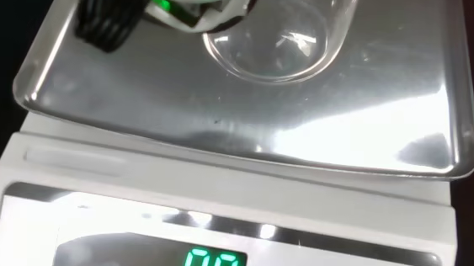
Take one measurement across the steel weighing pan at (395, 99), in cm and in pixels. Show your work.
Physical size ≈ 19.5 cm
Opposite edges: (13, 84), (471, 84)
Size in pixels = 471 - 13 = 458 px
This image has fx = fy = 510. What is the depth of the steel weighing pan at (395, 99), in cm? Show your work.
Depth = focal length * physical size / size in pixels = 510 * 19.5 / 458 = 21.7 cm
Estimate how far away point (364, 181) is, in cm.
21.9
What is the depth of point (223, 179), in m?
0.21
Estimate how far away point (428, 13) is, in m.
0.25
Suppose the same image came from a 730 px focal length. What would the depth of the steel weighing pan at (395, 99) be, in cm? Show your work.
Depth = focal length * physical size / size in pixels = 730 * 19.5 / 458 = 31.1 cm
